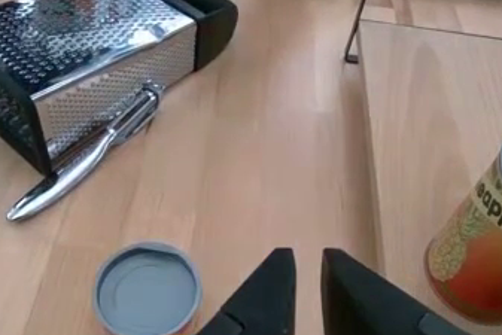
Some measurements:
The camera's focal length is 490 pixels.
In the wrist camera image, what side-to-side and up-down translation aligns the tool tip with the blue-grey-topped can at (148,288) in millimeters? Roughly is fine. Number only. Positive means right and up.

-80, -102

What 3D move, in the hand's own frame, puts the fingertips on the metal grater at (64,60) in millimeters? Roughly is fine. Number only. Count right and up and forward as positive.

-152, +25, +266

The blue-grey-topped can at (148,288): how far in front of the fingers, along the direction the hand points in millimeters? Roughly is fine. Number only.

165

